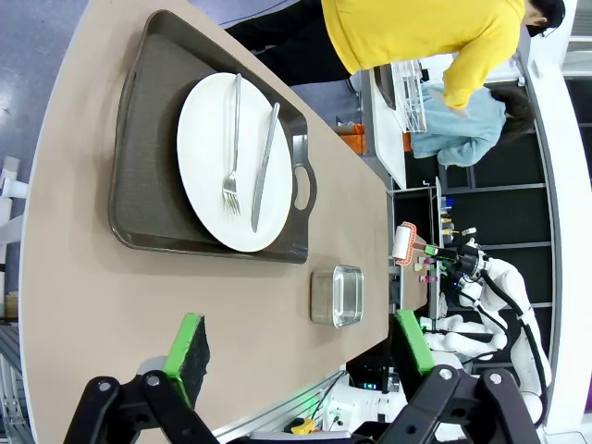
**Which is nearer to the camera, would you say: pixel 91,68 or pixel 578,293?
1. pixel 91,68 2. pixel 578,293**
1. pixel 91,68

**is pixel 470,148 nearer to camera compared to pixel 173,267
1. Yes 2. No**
2. No

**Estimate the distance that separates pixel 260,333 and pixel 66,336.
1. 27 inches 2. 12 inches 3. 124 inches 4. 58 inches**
2. 12 inches

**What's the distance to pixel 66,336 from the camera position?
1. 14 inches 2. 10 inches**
2. 10 inches

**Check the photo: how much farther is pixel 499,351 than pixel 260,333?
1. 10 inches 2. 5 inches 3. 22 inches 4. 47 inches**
4. 47 inches

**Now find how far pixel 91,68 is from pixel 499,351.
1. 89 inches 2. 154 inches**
1. 89 inches

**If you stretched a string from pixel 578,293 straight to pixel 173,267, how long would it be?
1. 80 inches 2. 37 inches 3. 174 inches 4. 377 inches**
3. 174 inches

